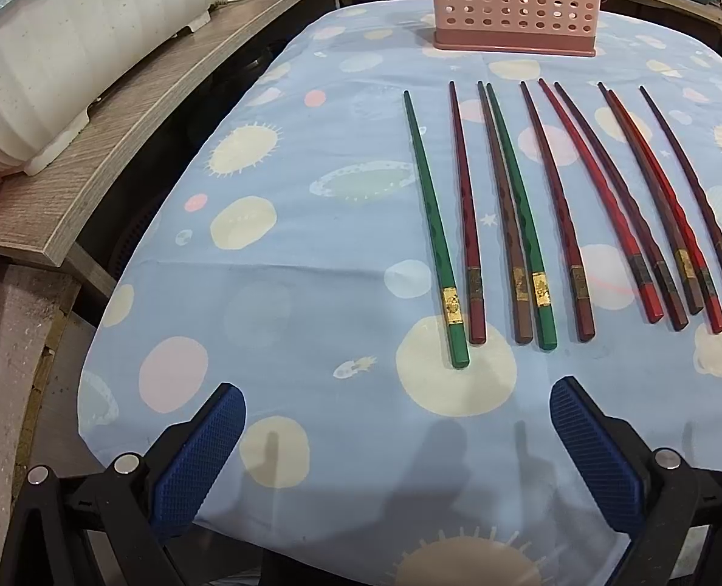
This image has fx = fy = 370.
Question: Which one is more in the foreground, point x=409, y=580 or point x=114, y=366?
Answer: Point x=409, y=580.

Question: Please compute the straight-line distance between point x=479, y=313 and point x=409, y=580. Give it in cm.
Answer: 12.6 cm.

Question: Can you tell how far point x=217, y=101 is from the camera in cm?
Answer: 58.7 cm.

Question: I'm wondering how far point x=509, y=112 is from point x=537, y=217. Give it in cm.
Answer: 11.3 cm.

